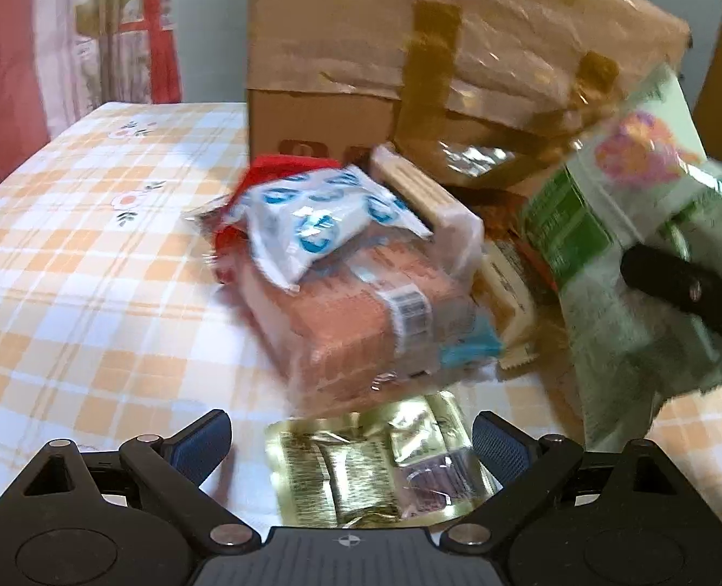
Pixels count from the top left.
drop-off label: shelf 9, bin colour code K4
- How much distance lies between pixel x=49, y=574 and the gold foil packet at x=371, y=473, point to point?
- 0.128 meters
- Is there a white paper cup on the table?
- No, there's no paper cup in view.
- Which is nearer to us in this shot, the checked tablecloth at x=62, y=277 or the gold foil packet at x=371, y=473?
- the gold foil packet
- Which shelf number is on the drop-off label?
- The label says shelf 9.
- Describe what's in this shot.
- A gripper is over a table with a checked cloth, facing a pile of wrapped snack-like packets in front of a taped cardboard box.
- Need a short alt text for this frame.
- Gripper facing piled packets on a table
